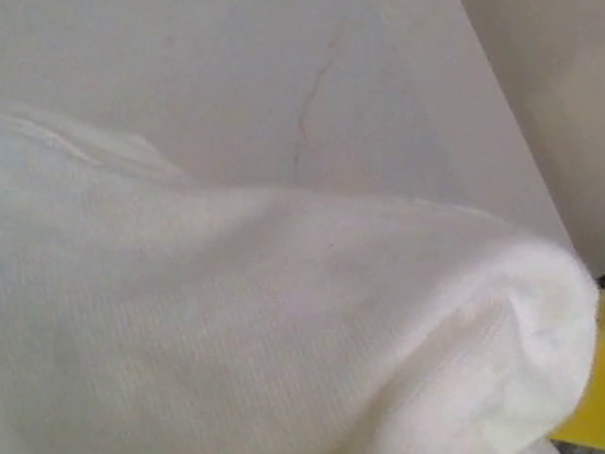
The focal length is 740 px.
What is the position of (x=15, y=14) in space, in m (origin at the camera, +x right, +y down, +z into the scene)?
(-0.122, -0.091, 0.329)

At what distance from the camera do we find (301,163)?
0.43 m

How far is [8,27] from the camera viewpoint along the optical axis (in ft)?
1.06

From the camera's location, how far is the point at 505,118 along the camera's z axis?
2.061 feet

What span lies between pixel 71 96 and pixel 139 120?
0.03m

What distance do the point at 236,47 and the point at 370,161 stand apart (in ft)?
0.37

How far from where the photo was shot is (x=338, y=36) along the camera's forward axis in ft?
1.61

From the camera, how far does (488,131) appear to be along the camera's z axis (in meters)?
0.60

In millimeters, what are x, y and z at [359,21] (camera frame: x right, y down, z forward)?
(40, -142, 511)

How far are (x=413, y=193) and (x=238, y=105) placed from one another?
15.0 cm

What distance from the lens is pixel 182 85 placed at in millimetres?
382

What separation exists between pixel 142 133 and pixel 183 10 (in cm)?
8.4

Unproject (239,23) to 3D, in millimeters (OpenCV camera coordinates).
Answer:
(-35, -116, 426)

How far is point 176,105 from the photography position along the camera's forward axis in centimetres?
37.5

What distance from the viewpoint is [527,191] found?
2.033 feet

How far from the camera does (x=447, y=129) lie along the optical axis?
0.55m
